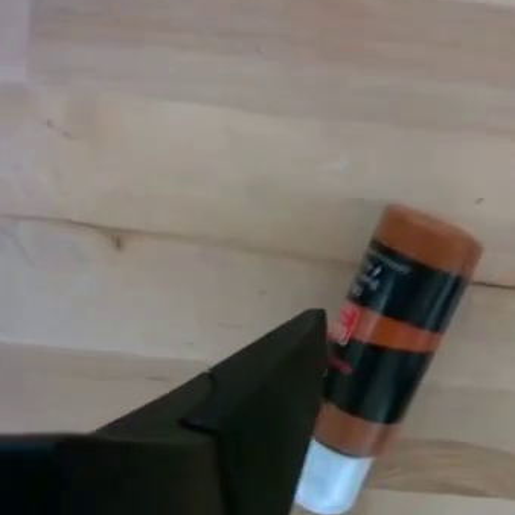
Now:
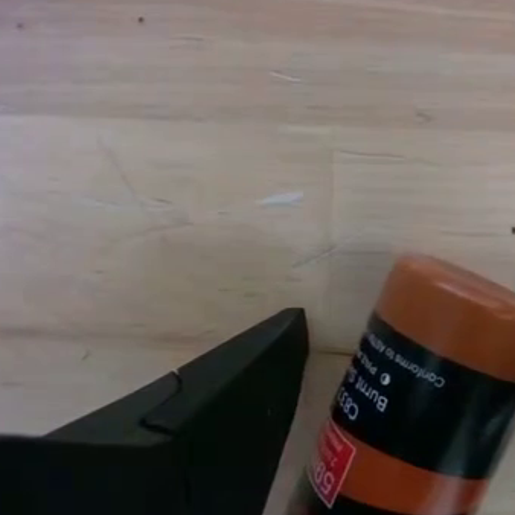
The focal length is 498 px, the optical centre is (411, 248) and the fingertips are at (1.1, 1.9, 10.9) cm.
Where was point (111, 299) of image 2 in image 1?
[223, 219]
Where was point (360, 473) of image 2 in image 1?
[363, 325]
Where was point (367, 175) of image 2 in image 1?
[386, 157]
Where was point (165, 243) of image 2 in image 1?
[258, 187]
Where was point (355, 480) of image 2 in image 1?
[360, 329]
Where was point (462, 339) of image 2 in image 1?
[423, 251]
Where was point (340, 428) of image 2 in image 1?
[350, 301]
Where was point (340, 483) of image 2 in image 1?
[350, 331]
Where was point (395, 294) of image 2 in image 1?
[385, 225]
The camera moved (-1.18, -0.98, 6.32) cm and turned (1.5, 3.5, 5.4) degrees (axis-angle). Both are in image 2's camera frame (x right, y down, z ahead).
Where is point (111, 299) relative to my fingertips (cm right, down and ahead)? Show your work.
Same point in image 1: (223, 219)
Lens distortion: small
With the camera's turn undone = (223, 219) rotated by (-1.5, -3.5, -5.4) degrees = (186, 251)
Parallax in x = 186 - 111 = 75 px
Pixels from centre = 186 - 411 = -225 px
Depth = (focal length * move right - pixels from centre * move ahead) / parallax = (498 * (-1.18) - (-225) * 6.32) / 75 = (-587.64 - (-1422)) / 75 = 834.36 / 75 = 11.1 cm
Right of the camera = (x - centre x) * depth / focal length = (111 - 411) * 11.1 / 498 = -6.7 cm
Down from the camera = (y - centre y) * depth / focal length = (299 - 248) * 11.1 / 498 = 1.1 cm
From the fingertips = (right, down, depth) - fingertips = (-6.7, 1.1, 11.1) - (1.1, 1.9, 10.9) = (-7.8, -0.8, 0.2) cm
Is that point where the fingertips would close? no
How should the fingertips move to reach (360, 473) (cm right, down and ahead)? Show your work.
Same point in image 1: (363, 325)
Lens distortion: small
With the camera's turn undone = (363, 325) rotated by (-1.5, -3.5, -5.4) degrees = (340, 345)
Parallax in y = 345 - 473 = -128 px
Pixels from centre = 345 - 248 = 97 px
Depth = (focal length * move down - pixels from centre * move ahead) / parallax = (498 * (-0.98) - 97 * 6.32) / (-128) = (-488.04 - 613.04) / (-128) = -1101.08 / (-128) = 8.6 cm
Right of the camera = (x - centre x) * depth / focal length = (360 - 411) * 8.6 / 498 = -0.9 cm
Down from the camera = (y - centre y) * depth / focal length = (473 - 248) * 8.6 / 498 = 3.9 cm
From the fingertips = (right, down, depth) - fingertips = (-0.9, 3.9, 8.6) - (1.1, 1.9, 10.9) = (-2.0, 2.0, -2.3) cm
Is that point where the fingertips would close? maybe
